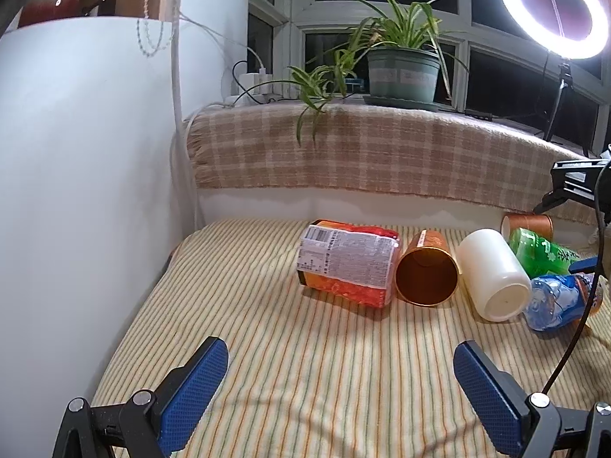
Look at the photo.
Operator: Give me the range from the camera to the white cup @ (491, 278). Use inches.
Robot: 9.9 inches
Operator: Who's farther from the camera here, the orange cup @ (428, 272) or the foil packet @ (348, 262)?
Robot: the orange cup
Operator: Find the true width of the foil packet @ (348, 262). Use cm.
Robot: 10.0 centimetres
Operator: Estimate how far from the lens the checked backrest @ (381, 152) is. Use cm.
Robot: 38.1 centimetres
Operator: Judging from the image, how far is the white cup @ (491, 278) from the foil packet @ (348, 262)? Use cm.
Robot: 15.2 centimetres
